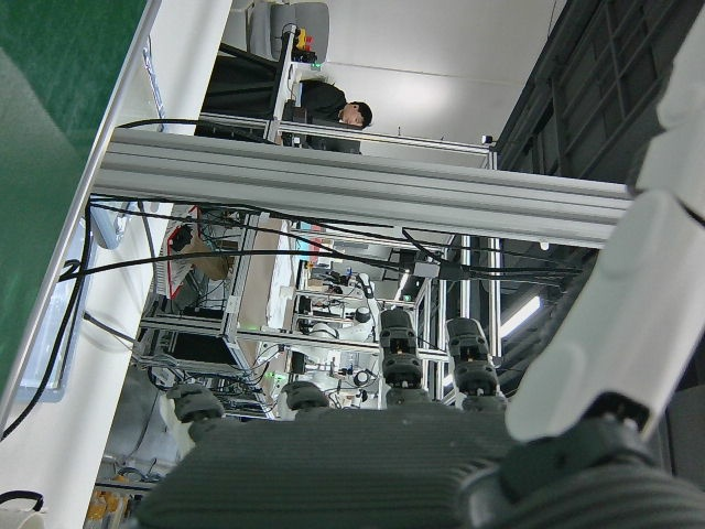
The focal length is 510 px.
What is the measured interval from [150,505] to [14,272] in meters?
0.211

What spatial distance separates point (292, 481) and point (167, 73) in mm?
1210

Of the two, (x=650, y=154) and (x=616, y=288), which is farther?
(x=650, y=154)

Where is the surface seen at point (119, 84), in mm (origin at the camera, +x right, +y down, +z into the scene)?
(-162, -127, 352)

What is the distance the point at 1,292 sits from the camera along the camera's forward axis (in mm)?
251

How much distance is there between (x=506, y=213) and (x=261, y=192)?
23.3cm

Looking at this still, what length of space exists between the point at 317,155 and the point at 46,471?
2.287 feet

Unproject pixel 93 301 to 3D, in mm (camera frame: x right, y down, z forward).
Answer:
(-461, 59, 901)

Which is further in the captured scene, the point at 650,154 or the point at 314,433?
the point at 650,154

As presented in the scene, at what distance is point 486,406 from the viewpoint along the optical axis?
0.213 metres

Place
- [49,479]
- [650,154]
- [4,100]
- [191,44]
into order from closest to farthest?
[650,154], [4,100], [49,479], [191,44]

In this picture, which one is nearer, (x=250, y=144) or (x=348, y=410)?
(x=348, y=410)

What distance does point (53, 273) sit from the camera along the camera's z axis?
0.297 metres

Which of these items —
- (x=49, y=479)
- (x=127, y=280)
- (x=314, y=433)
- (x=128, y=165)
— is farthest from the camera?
(x=127, y=280)

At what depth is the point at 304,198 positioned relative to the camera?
0.479m

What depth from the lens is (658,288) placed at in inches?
3.81

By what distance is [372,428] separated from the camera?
124 millimetres

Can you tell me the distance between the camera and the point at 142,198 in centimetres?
49.3

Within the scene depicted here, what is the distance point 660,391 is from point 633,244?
0.094ft

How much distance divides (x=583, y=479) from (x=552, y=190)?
45.1cm

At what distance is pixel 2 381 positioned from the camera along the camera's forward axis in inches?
10.26

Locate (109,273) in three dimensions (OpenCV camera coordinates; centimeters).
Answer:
(-46.0, 1.1, 96.1)

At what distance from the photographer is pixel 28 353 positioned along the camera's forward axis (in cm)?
28.2
